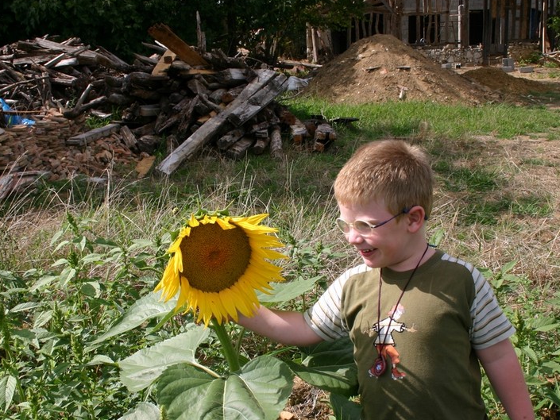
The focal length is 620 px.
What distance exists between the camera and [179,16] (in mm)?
16946

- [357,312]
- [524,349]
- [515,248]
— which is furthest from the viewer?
[515,248]

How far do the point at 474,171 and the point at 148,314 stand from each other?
650 cm

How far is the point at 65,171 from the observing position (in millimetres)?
8115

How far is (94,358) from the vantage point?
2342mm

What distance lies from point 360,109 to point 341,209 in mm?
11917

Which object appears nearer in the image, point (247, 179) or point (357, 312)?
point (357, 312)

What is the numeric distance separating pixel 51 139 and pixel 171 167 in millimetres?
2005

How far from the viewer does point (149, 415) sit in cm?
201

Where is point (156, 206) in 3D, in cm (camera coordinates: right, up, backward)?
(-120, 3, -610)

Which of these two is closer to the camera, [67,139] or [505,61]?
[67,139]

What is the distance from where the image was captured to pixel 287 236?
369 centimetres

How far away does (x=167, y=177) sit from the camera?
7822mm

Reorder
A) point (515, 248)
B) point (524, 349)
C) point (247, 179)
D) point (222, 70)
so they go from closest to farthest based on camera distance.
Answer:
point (524, 349) < point (515, 248) < point (247, 179) < point (222, 70)

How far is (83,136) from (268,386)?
8.15 m

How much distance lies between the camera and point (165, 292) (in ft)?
5.75

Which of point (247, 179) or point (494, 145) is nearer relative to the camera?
point (247, 179)

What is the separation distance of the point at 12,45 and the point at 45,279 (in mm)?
12226

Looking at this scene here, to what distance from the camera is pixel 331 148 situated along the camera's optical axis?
9570 mm

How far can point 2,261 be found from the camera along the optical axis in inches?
159

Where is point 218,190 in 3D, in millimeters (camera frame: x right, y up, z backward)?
(-600, 194, -6127)

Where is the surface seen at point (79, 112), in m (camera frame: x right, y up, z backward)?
(-3.28, 1.59, -10.23)

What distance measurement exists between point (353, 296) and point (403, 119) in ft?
33.6
